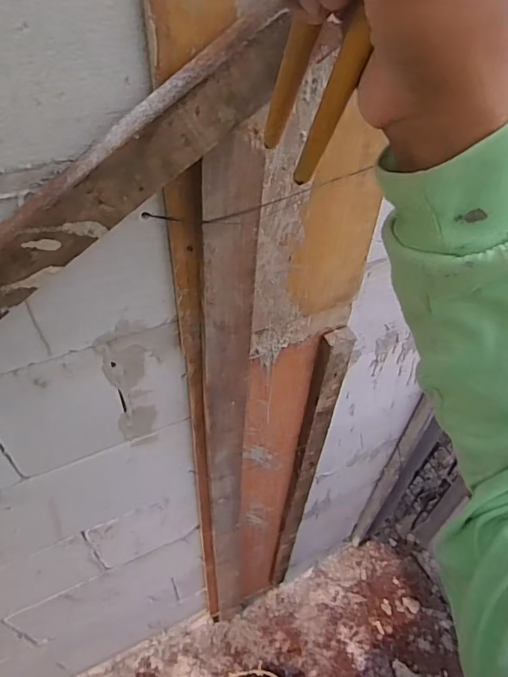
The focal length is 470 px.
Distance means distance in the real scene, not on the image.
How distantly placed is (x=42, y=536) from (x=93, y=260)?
19.79 inches

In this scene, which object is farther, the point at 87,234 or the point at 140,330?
the point at 140,330

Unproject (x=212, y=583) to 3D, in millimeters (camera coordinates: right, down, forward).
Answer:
(-104, 618, 1178)

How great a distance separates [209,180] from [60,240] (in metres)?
0.129

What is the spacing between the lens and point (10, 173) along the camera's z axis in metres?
0.343

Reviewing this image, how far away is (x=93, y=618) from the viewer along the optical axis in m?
1.012

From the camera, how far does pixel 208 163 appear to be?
37.9 centimetres

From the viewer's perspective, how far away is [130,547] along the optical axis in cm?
86.1

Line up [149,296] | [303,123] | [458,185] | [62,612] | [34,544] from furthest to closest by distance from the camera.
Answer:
[62,612] > [34,544] > [149,296] > [303,123] > [458,185]

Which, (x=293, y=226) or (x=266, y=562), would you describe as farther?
(x=266, y=562)

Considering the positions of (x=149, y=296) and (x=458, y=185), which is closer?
(x=458, y=185)

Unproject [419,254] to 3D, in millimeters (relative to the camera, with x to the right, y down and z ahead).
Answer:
(78, -39, 219)

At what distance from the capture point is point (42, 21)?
0.294 m

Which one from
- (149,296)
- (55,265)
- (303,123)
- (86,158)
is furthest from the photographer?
(149,296)

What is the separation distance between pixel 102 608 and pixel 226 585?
1.047 feet

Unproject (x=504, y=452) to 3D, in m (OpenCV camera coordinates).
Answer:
(0.143, 0.065, 0.266)

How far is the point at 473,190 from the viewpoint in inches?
7.48

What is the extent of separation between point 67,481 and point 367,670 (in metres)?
1.142

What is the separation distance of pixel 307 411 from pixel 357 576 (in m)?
0.992

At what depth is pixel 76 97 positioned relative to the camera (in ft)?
1.084

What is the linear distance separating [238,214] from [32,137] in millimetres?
174

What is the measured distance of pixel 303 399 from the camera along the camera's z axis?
0.759 meters

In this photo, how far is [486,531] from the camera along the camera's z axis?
27.6cm
